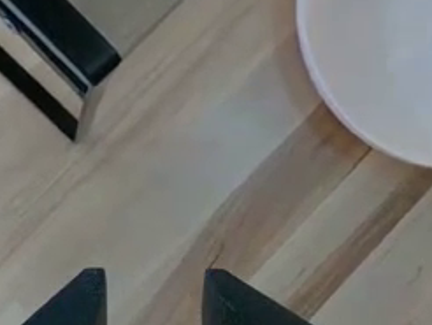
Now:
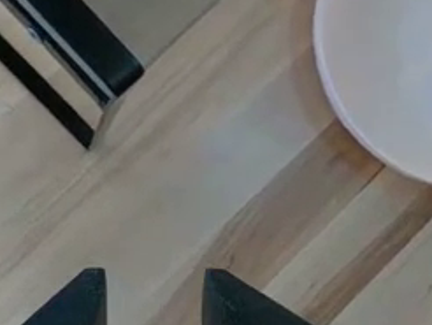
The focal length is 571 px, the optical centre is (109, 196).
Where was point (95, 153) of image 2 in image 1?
[81, 145]
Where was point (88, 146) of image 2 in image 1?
[74, 138]
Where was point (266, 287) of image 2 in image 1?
[255, 274]
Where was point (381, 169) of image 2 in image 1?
[368, 152]
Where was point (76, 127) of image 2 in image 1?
[60, 119]
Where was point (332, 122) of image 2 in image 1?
[318, 106]
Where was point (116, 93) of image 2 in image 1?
[93, 82]
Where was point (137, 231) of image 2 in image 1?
[126, 221]
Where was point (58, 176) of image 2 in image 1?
[45, 169]
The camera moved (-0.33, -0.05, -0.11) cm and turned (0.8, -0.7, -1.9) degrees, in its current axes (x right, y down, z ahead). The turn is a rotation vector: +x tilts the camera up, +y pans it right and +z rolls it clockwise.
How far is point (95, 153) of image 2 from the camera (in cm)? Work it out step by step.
In image 1: (81, 145)
Lens distortion: small
With the camera's turn undone = (81, 145) rotated by (-0.8, 0.7, 1.9) degrees = (90, 152)
Disparity in x = 90 - 95 = -5 px, too small to triangulate
Estimated depth ≈ 33.4 cm
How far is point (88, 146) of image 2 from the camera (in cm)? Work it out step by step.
In image 1: (74, 138)
Lens distortion: small
With the camera's turn undone = (74, 138) rotated by (-0.8, 0.7, 1.9) degrees = (83, 145)
Disparity in x = 83 - 88 = -5 px, too small to triangulate
Estimated depth ≈ 33.2 cm
